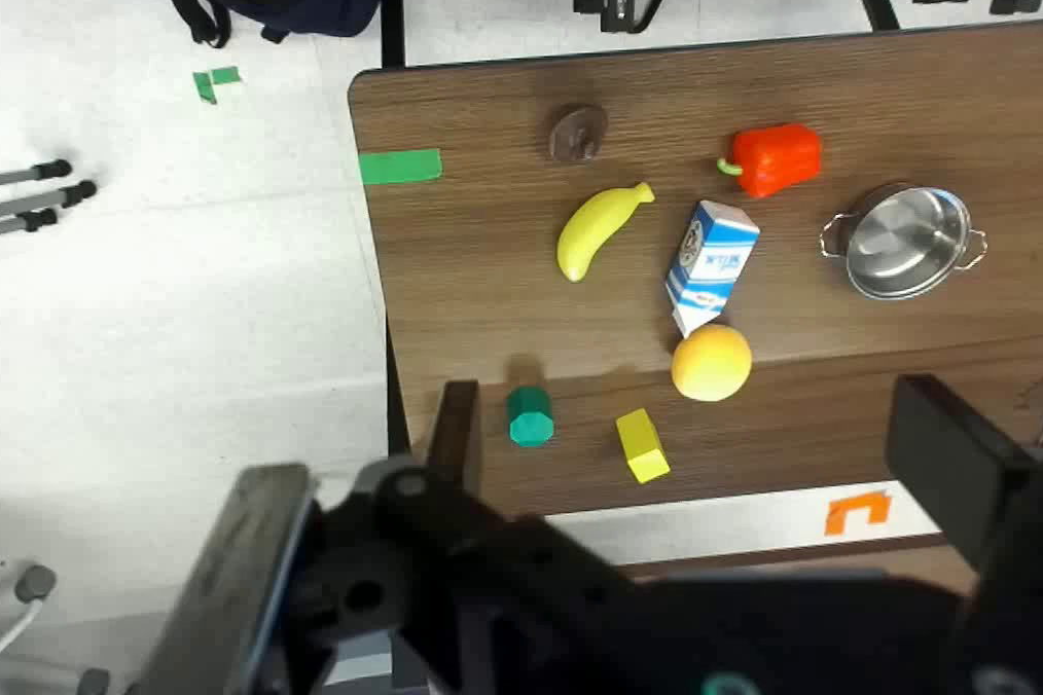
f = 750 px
Starting at the middle of the photo, does the path to the pepper seen at (776, 159) head away from or towards the left border? Answer in JSON. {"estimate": "away from"}
For someone opposite the camera, to bring the banana closer to the pepper seen at (776, 159), should I say move it to your left or right? Answer in JSON. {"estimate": "left"}
Poking the green block seen at (532, 416) so it drifts toward the plushy: left or right side, as the camera sees it? Answer in JSON. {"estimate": "left"}
Pushing the green block seen at (532, 416) away from the plushy: left or right, camera view? Answer in JSON. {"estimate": "left"}
